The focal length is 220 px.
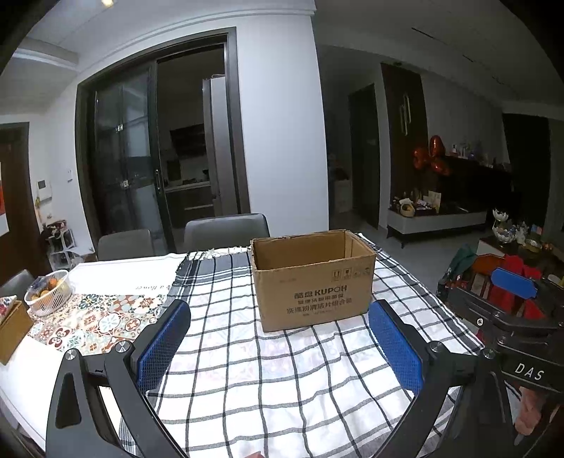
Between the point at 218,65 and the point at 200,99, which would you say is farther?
the point at 200,99

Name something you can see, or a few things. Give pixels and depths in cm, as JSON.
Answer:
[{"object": "checked cloth", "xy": [247, 352], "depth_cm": 37.0}, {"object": "brown box", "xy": [312, 278], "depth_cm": 37.7}, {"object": "worktop", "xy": [116, 273], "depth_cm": 69.7}]

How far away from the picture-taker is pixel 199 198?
3.359m

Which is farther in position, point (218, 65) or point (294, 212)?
point (218, 65)

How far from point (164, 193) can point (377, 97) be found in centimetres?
275.4

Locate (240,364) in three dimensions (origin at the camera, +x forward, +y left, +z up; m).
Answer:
(0.344, 0.071, -0.227)

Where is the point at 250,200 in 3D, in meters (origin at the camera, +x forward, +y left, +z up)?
(1.562, 0.208, 0.285)

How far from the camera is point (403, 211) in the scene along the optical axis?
2.158m

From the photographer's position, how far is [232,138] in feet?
4.560

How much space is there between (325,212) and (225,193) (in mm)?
816

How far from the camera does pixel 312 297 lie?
394mm

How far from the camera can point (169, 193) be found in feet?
10.746

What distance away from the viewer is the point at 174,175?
3.484 metres

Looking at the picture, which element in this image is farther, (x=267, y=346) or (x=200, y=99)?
(x=200, y=99)

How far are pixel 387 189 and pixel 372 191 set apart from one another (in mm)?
410

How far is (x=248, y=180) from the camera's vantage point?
1506mm

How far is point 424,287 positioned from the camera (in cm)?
47.7

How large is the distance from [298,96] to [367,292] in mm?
1446
